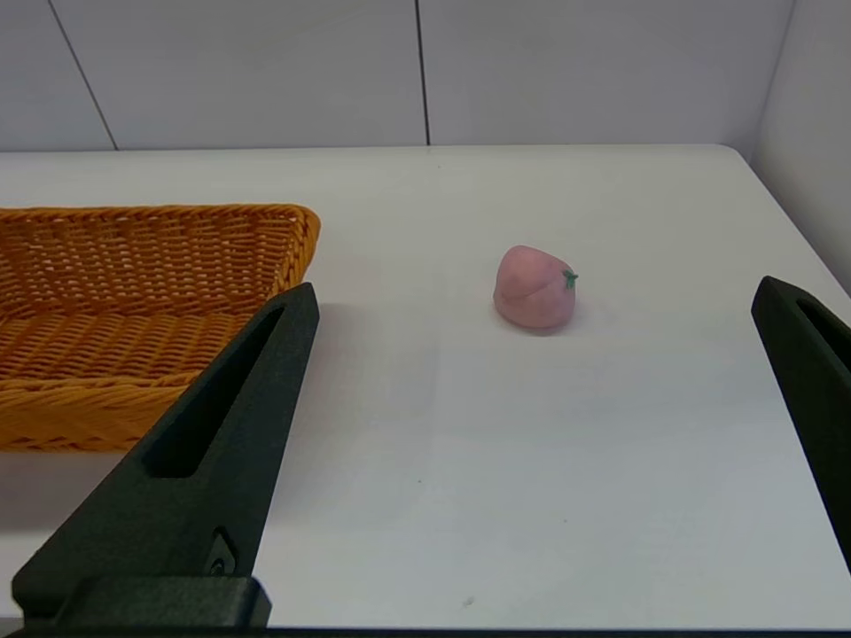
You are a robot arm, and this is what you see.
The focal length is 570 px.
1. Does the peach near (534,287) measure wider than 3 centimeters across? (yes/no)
Yes
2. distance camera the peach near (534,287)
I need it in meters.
0.37
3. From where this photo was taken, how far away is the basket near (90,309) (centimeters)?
42
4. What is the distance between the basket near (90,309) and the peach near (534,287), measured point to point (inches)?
13
